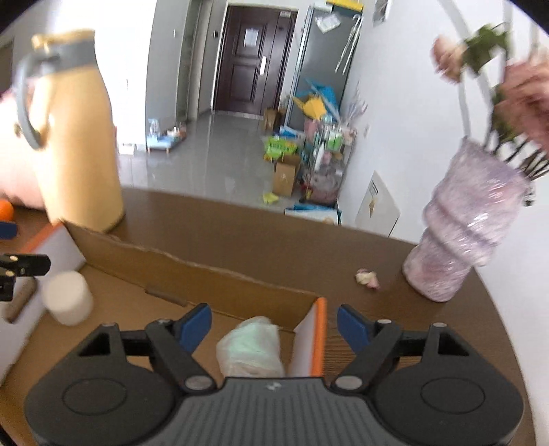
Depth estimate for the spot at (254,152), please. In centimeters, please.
Somewhere near 281 centimeters.
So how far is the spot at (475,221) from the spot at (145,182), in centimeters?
About 230 centimeters, straight-line.
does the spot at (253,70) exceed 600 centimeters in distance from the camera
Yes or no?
No
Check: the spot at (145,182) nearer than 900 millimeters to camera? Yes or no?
No
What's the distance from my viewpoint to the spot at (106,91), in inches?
Around 10 inches.
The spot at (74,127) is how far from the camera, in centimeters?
About 22 centimeters.
